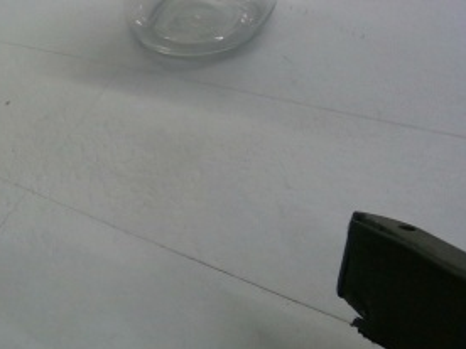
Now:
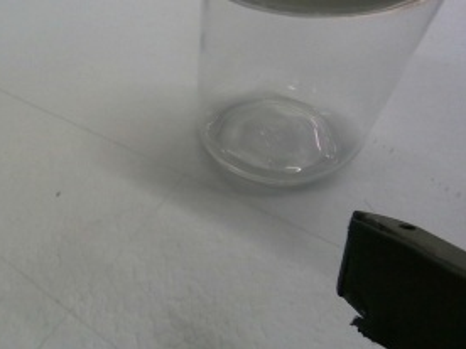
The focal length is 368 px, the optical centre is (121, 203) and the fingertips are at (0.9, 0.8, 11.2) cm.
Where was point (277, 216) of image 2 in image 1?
[209, 83]
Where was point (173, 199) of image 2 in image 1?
[112, 87]
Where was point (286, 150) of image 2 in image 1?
[210, 25]
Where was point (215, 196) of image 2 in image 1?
[150, 76]
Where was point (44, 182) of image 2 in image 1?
out of view
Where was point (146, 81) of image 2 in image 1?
out of view
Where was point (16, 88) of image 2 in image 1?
out of view
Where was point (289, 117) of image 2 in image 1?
[213, 4]
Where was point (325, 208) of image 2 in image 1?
[248, 67]
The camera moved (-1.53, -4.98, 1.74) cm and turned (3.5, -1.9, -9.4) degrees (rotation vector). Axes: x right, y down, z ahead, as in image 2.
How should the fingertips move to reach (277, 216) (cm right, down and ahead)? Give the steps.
Match in image 1: (209, 83)
Lens distortion: small
Without the rotation = (209, 83) rotated by (-3.5, 1.9, 9.4) degrees = (237, 123)
Disparity in y = 123 - 216 = -93 px
Pixels from centre = 123 - 203 = -80 px
Depth = (focal length * move down - pixels from centre * move ahead) / disparity = (368 * (-4.98) - (-80) * 1.74) / (-93) = (-1832.64 - (-139.2)) / (-93) = -1693.44 / (-93) = 18.2 cm
Right of the camera = (x - centre x) * depth / focal length = (277 - 121) * 18.2 / 368 = 7.7 cm
Down from the camera = (y - centre y) * depth / focal length = (216 - 203) * 18.2 / 368 = 0.6 cm
From the fingertips = (right, down, depth) - fingertips = (7.7, 0.6, 18.2) - (0.9, 0.8, 11.2) = (6.8, -0.2, 7.0) cm
Between the fingers? no
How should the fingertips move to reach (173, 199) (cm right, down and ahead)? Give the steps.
Match in image 1: (112, 87)
Lens distortion: small
Without the rotation = (112, 87) rotated by (-3.5, 1.9, 9.4) degrees = (141, 112)
Disparity in y = 112 - 199 = -87 px
Pixels from centre = 112 - 203 = -91 px
Depth = (focal length * move down - pixels from centre * move ahead) / disparity = (368 * (-4.98) - (-91) * 1.74) / (-87) = (-1832.64 - (-158.34)) / (-87) = -1674.3 / (-87) = 19.2 cm
Right of the camera = (x - centre x) * depth / focal length = (173 - 121) * 19.2 / 368 = 2.7 cm
Down from the camera = (y - centre y) * depth / focal length = (199 - 203) * 19.2 / 368 = -0.2 cm
From the fingertips = (right, down, depth) - fingertips = (2.7, -0.2, 19.2) - (0.9, 0.8, 11.2) = (1.8, -1.0, 8.0) cm
Between the fingers? no
